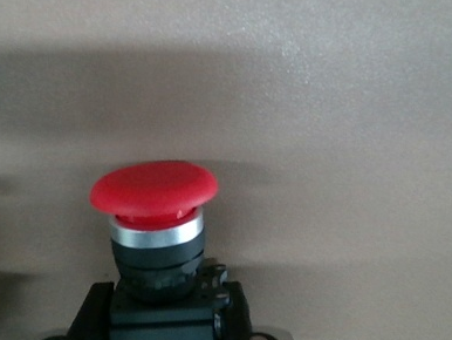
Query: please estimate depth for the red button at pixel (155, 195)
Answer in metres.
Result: The depth is 0.136 metres.
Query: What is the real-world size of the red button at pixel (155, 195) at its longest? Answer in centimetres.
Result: around 3.9 centimetres
